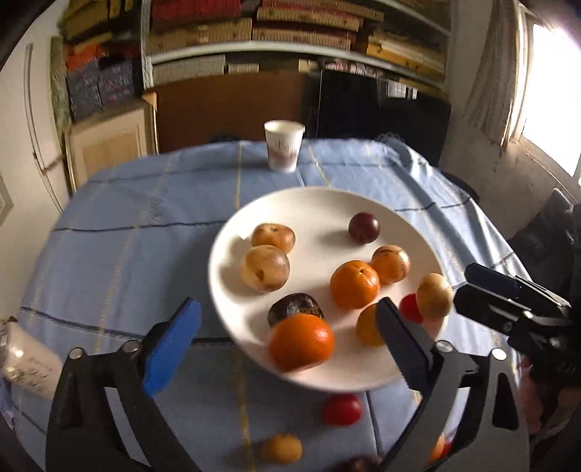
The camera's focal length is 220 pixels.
Input: Please work out how wide the paper cup is. Roughly is fine. Tell me briefly.
Output: Maybe 6 cm.
Input: How far would I have to move to get from the red tomato seen at (341, 410) to the orange seen at (354, 284) in a straight line? Roughly is fine. Tell me briefly.
Output: Straight line: 11 cm.
Input: Please tell me whether the white bowl or the red tomato seen at (341, 410) is farther from the camera. Tell me briefly.
Output: Farther: the white bowl
Input: Of the orange seen at (354, 284) and the paper cup, which is a longer way from the camera? Answer in a sentence.
Output: That would be the paper cup.
